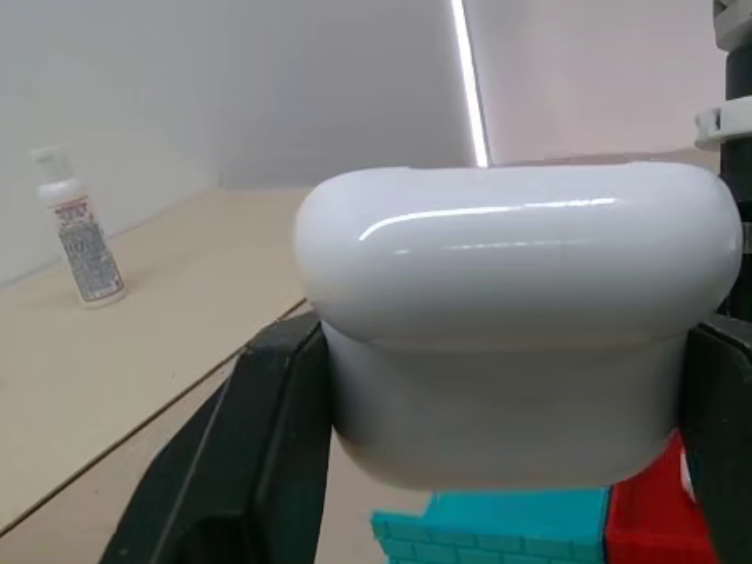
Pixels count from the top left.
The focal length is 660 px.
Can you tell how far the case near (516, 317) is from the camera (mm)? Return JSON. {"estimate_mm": 76}
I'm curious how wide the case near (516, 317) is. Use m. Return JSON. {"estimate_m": 0.047}
